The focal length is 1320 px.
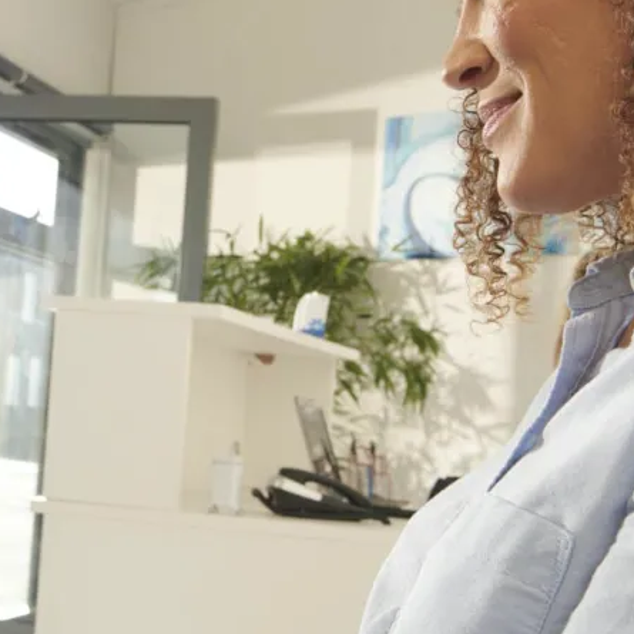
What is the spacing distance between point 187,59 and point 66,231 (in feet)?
3.58

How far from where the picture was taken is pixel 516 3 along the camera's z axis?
838 millimetres

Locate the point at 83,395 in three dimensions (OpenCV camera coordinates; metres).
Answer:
(-0.42, 0.14, 2.37)

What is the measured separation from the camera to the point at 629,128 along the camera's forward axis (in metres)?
0.80

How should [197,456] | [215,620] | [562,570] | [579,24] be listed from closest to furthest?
[562,570], [579,24], [215,620], [197,456]

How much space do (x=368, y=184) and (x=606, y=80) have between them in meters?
4.72

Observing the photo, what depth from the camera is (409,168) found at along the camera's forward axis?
17.9ft

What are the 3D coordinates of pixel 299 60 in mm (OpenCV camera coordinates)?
(-74, -1102, 5688)

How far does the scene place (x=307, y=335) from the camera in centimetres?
305

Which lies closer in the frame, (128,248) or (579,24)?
(579,24)

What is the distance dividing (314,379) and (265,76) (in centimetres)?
277

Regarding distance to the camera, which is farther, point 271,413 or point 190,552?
point 271,413

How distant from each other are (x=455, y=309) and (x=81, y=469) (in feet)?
10.3

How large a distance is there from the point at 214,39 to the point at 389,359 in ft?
5.46

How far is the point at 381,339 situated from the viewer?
17.4 ft

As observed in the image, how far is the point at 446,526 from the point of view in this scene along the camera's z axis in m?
0.88

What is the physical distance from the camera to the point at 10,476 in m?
5.06

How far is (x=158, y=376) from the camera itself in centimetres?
235

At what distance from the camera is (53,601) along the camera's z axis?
7.70 feet

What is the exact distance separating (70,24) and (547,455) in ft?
16.5

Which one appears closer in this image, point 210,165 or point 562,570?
point 562,570

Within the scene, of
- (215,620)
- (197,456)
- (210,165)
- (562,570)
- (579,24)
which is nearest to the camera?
(562,570)

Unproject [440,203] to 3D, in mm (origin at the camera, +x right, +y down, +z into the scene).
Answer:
(500, -461, 5388)
